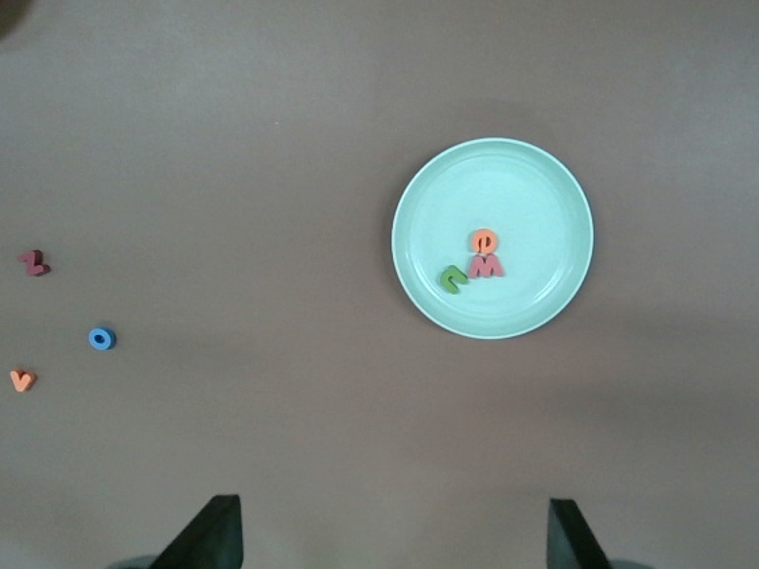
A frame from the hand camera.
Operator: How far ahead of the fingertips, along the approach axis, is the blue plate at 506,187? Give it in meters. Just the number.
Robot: 0.374
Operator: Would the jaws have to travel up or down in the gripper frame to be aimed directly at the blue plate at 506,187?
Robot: up
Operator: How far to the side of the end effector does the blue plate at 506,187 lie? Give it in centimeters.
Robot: right by 8.7
